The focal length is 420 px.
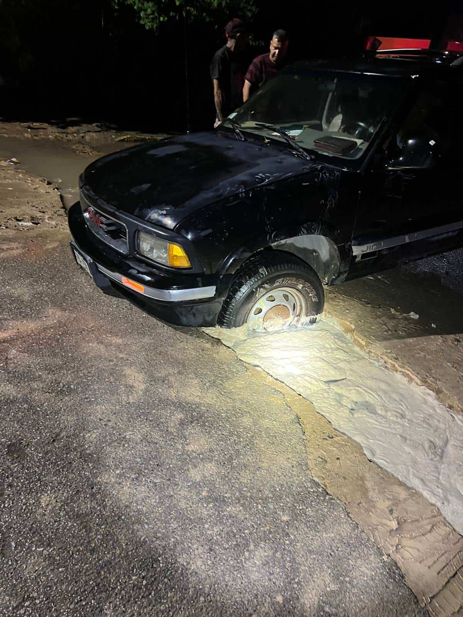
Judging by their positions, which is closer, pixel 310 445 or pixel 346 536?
pixel 346 536

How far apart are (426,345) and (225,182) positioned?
1.99m

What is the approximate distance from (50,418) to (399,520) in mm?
1949

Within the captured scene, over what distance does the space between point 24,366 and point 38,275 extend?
52.1 inches

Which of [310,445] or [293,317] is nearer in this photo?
[310,445]

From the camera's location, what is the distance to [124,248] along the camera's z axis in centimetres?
277

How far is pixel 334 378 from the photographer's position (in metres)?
2.90

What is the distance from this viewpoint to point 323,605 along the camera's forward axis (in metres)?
1.75

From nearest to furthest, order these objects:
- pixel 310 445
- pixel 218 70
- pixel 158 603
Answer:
1. pixel 158 603
2. pixel 310 445
3. pixel 218 70

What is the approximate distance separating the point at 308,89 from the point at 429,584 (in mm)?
3535

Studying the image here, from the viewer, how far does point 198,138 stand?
11.6 feet

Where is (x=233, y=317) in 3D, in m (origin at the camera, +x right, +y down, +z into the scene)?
(0.01, 0.06, 2.73)

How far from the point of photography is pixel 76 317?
11.0ft

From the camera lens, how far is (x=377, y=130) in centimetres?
300

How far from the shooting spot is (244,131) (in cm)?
359

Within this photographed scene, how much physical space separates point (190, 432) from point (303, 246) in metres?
1.53

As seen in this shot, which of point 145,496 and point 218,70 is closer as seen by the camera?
point 145,496

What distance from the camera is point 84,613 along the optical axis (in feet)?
5.45

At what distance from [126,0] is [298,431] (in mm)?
10695

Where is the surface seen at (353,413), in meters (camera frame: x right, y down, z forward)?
(0.76, 0.66, 2.65)

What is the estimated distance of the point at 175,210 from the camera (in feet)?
8.23

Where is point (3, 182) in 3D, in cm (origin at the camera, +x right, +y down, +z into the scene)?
(-319, -177, 595)

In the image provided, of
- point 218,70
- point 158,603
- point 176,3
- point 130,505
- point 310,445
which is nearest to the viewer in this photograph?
point 158,603
